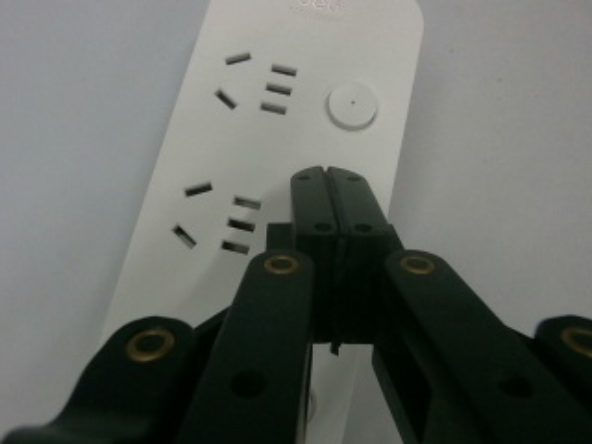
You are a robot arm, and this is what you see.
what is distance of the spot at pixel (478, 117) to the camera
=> 15.3 cm.
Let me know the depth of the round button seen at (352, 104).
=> 11.9 cm.
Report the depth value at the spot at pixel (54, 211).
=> 14.4 cm.
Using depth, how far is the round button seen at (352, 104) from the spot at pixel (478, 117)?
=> 6.3 cm.
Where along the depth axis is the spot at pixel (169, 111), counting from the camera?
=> 15.2 cm.
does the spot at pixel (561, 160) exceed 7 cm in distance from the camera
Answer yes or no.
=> Yes.
